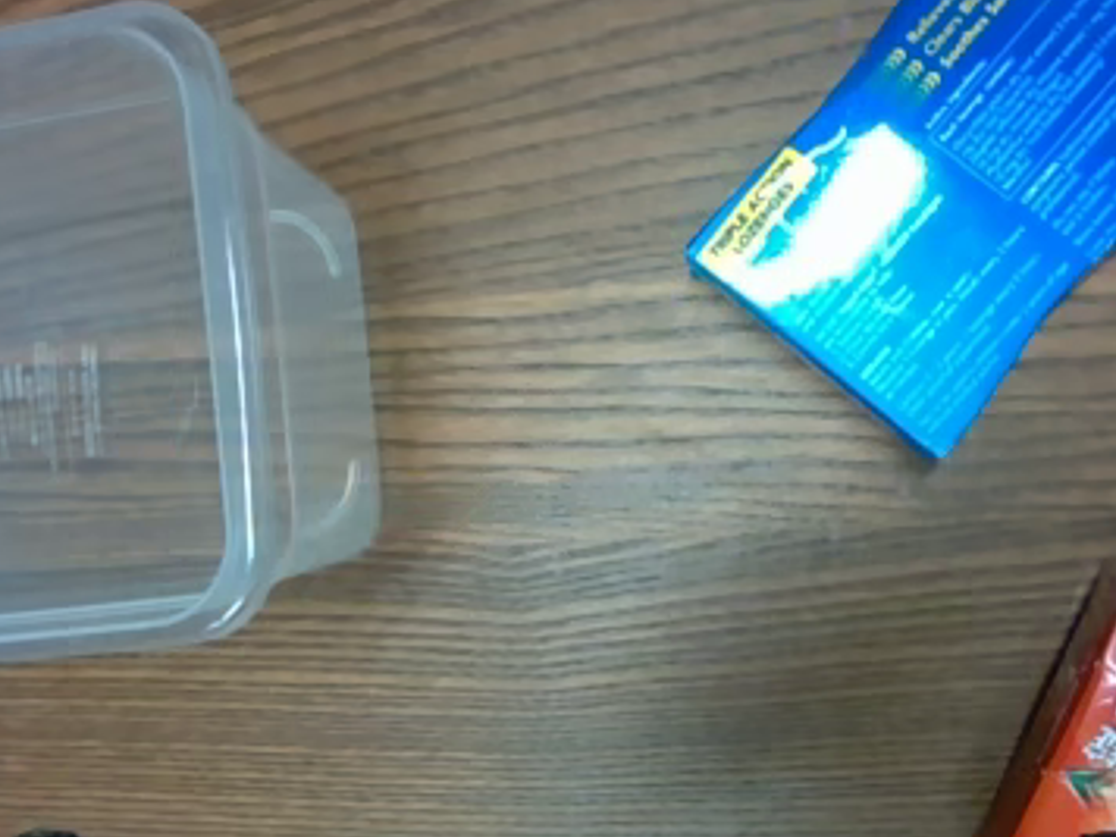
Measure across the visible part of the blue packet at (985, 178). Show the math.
Actual span: about 7.3 cm
Edge pixels: (855, 67), (1091, 268)
Span in pixels = sqrt((1091 - 855)^2 + (268 - 67)^2) = 310 px
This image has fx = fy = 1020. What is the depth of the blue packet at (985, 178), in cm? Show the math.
Distance = focal length * actual span / span in pixels = 1020 * 7.3 / 310 = 24.0 cm
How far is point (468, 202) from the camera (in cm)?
29.4
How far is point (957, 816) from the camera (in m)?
0.273
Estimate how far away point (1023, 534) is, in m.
0.268
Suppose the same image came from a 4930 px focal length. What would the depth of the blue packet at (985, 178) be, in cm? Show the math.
Distance = focal length * actual span / span in pixels = 4930 * 7.3 / 310 = 116.1 cm
